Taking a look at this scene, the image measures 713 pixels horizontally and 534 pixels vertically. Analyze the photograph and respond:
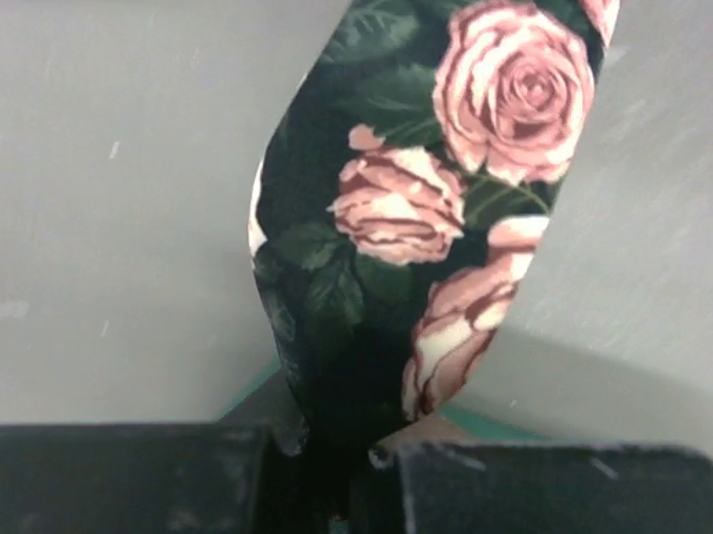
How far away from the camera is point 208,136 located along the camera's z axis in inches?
9.95

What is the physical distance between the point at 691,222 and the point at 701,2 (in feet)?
0.263

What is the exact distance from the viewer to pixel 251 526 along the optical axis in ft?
0.129

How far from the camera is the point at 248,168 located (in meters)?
0.253

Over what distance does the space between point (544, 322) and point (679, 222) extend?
6.7cm

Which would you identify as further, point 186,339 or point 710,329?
point 186,339

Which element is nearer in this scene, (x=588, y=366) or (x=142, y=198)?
(x=588, y=366)

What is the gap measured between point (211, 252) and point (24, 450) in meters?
0.246

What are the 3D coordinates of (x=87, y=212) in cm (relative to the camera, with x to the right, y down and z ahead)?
(-14.5, -2.9, 28.3)

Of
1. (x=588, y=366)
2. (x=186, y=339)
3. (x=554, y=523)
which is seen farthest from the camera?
(x=186, y=339)

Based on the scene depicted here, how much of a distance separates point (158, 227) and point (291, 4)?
0.128 m

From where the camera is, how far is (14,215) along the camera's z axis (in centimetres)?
29.6

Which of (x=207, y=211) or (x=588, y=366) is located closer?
(x=588, y=366)

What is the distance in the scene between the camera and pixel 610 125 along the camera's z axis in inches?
8.31

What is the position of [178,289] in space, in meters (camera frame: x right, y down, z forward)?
(-0.096, 0.012, 0.284)

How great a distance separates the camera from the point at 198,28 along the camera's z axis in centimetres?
23.7

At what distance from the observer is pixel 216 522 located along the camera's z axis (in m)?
0.031

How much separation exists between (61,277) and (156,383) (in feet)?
0.269

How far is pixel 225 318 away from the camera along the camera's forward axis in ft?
0.928

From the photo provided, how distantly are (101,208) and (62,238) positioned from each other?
3.5cm

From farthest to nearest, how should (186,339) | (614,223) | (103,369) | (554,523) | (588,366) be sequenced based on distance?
(103,369) > (186,339) > (588,366) > (614,223) > (554,523)

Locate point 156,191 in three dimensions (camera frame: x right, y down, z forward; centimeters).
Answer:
(-10.2, -3.8, 26.9)

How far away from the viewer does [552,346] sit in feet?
0.804
